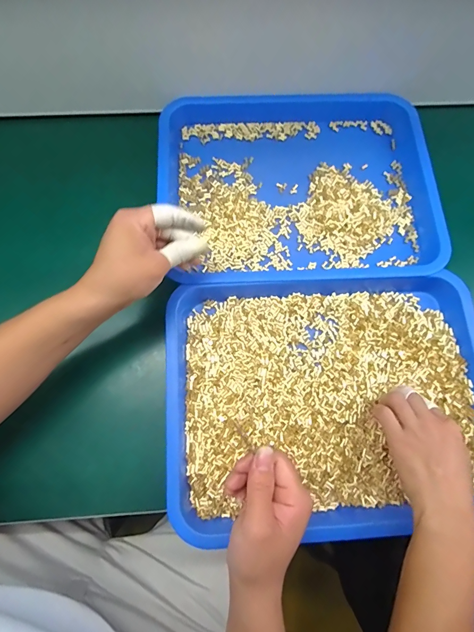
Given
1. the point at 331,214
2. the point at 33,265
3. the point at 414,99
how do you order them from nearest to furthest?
the point at 331,214 → the point at 414,99 → the point at 33,265

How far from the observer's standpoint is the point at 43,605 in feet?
1.039

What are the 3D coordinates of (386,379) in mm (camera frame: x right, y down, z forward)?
(188, 80, 426)

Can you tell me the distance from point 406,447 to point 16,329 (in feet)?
1.288

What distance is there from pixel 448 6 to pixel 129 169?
0.503m

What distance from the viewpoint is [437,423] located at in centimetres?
33.8

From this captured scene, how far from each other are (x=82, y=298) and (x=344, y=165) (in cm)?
41.6

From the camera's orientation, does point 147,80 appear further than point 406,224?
Yes

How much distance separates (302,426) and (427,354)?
7.37 inches

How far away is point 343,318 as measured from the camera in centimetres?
44.5

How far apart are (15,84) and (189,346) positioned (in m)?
0.530

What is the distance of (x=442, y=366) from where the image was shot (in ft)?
1.390

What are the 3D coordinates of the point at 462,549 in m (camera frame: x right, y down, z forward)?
(0.184, 0.191, 0.276)

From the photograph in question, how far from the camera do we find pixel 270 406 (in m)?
0.410

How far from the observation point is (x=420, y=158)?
48.3 cm

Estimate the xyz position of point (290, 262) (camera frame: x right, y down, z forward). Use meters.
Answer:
(0.073, -0.073, 0.463)

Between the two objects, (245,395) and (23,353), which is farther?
(245,395)

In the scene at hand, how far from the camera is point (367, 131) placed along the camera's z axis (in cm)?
53.1

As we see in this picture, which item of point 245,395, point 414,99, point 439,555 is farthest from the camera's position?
point 414,99

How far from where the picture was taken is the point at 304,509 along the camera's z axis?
30.0 centimetres

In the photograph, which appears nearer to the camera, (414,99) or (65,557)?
(65,557)

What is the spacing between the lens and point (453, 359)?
0.423 meters

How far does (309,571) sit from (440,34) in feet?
4.242
